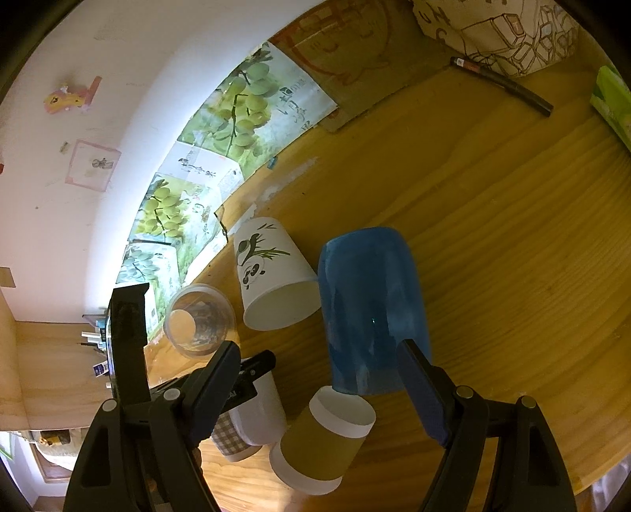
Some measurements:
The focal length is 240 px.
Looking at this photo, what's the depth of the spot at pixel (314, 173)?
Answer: 0.233 m
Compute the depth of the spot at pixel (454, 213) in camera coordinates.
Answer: 0.160 m
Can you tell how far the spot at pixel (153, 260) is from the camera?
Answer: 0.400 m
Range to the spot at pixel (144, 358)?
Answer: 0.119 m
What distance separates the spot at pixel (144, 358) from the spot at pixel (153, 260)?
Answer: 0.364 m
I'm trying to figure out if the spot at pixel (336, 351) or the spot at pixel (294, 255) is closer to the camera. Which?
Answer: the spot at pixel (336, 351)
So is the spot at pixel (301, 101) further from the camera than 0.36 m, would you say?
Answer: no
